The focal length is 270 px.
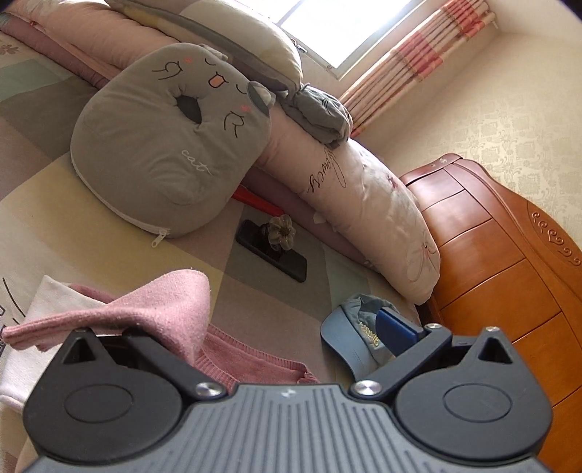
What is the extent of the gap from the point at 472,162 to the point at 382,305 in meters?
1.147

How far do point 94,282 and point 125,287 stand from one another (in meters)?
0.042

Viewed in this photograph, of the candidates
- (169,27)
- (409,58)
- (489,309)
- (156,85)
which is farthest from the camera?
(409,58)

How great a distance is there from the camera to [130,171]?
0.327 metres

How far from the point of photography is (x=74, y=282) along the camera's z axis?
24.2 centimetres

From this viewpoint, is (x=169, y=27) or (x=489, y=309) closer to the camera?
(x=169, y=27)

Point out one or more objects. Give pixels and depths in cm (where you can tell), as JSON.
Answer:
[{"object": "long pink bolster", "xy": [363, 189], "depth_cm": 65.2}, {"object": "grey cat-face cushion", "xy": [163, 138], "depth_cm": 35.7}, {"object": "carved wooden headboard", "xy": [490, 247], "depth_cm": 83.4}, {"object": "sunlit window", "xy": [327, 26]}, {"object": "phone", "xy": [271, 250], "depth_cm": 52.6}]

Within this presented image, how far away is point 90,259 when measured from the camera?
0.274m

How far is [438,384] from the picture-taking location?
0.187ft

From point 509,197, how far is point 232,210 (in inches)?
46.07

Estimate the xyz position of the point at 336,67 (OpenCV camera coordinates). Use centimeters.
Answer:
(40.0, -149.1, 189.4)

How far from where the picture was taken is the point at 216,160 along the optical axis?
0.395m

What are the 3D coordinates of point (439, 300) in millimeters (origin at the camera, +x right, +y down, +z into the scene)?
(559, 202, 878)

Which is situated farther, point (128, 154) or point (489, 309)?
point (489, 309)

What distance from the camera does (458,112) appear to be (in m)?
1.530

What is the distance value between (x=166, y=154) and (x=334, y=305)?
1.437 ft

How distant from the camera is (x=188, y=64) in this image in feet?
1.237

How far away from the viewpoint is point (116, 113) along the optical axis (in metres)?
0.319
